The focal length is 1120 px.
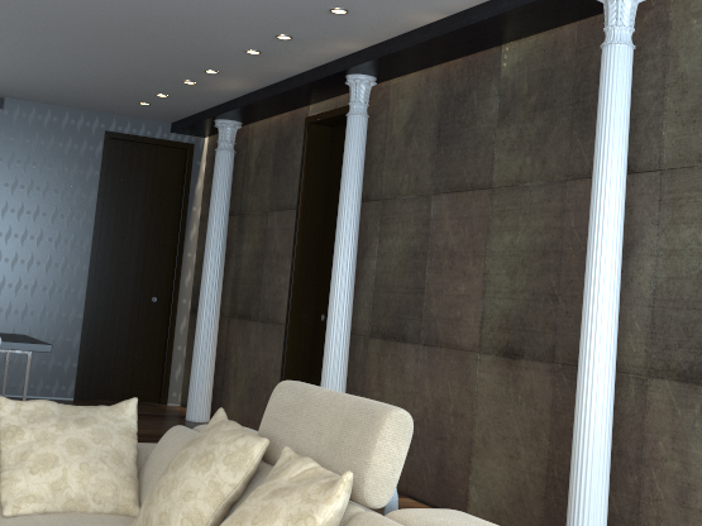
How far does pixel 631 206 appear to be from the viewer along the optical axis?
571cm

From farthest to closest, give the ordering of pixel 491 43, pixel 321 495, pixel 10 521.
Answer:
pixel 491 43 → pixel 10 521 → pixel 321 495

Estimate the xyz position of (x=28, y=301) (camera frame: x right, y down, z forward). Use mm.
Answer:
(-3275, 390, 11351)

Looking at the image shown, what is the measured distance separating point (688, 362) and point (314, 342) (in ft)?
15.6

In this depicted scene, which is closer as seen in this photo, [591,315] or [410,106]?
[591,315]

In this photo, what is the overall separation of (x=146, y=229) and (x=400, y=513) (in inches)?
371

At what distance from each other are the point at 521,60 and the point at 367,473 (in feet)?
14.2

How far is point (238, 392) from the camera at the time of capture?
1050 centimetres

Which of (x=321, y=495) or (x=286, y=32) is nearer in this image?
(x=321, y=495)

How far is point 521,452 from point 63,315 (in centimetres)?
646

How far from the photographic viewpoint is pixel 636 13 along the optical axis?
5806 millimetres

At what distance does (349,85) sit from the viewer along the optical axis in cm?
825

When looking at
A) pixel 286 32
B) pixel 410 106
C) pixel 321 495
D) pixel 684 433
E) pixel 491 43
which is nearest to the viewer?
pixel 321 495

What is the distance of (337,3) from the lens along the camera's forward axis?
6.63 meters

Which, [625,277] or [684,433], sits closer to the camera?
[684,433]

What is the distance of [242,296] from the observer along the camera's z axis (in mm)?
10679

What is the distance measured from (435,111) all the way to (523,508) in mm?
2743

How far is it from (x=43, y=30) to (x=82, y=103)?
3140 mm

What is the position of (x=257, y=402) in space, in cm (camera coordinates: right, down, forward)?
(-83, 123, 1005)

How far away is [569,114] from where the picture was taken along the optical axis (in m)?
6.25

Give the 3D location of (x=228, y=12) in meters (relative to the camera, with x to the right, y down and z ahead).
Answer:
(-0.78, -1.60, 7.05)

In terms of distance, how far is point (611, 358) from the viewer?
17.8 feet

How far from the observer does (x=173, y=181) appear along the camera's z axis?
12.1 meters
